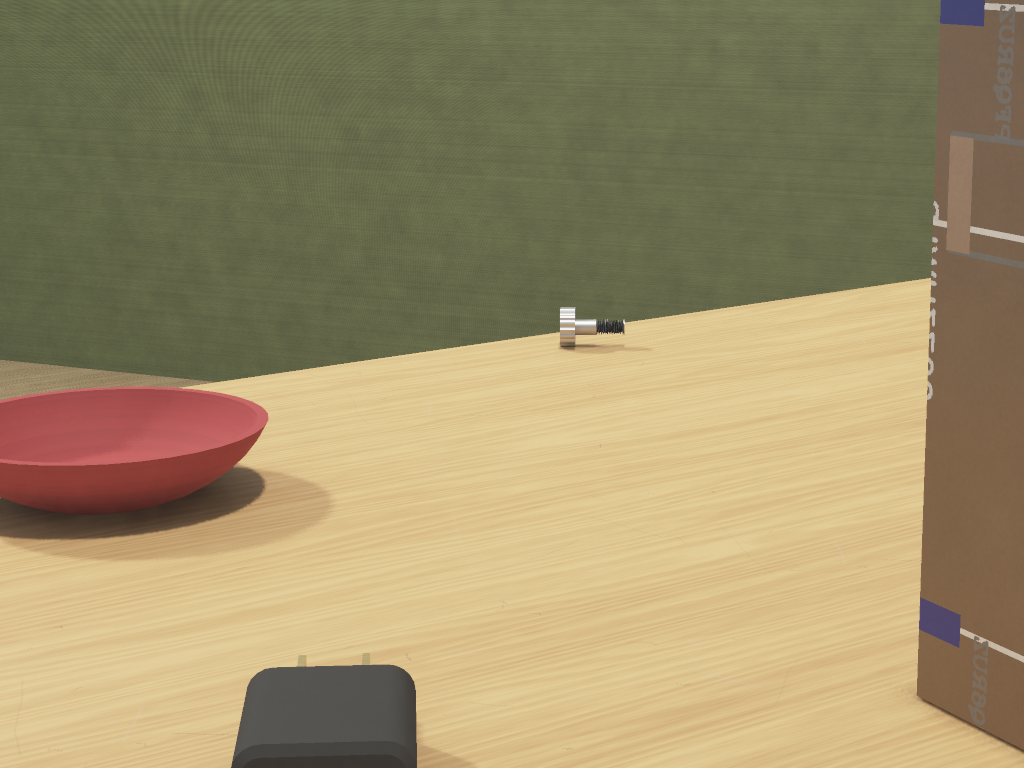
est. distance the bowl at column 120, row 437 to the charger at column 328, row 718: 25.3 cm
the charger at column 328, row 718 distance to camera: 37.2 cm
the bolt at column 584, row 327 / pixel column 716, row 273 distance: 349.2 cm
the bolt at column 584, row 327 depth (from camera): 76.3 cm
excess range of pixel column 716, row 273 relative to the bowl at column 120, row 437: 362.0 cm
